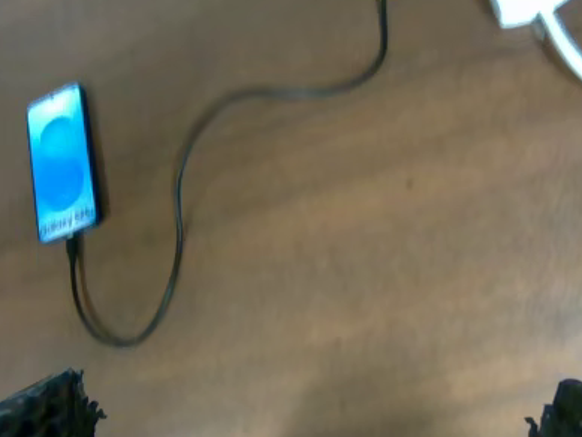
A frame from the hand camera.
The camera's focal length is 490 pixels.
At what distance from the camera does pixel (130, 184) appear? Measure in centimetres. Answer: About 48.8 centimetres.
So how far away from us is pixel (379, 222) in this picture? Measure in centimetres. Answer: About 39.1 centimetres.
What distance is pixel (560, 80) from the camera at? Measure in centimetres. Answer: About 36.4 centimetres.
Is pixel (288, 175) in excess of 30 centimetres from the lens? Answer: Yep.
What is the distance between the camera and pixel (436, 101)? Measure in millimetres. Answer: About 396 millimetres.
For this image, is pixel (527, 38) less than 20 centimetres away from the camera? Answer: Nope.
